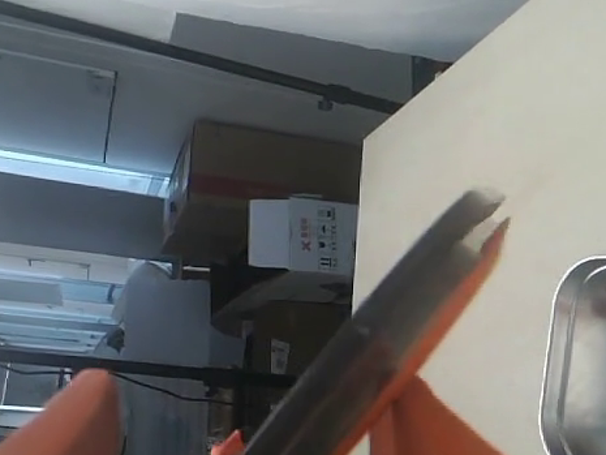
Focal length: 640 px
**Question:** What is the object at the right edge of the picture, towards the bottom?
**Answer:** A shiny metal tray

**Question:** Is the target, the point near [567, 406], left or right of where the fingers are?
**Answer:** right

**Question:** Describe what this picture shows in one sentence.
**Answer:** A sideways view from a gripper shows a long dark grey and orange object in front of a pale tabletop with a shiny metal tray, with stacked cardboard boxes in the room behind.

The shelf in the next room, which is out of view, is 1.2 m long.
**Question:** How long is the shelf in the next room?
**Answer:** The shelf in the next room is 1.2 m long.

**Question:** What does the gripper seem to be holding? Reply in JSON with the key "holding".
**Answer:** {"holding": "a long dark grey and orange object"}

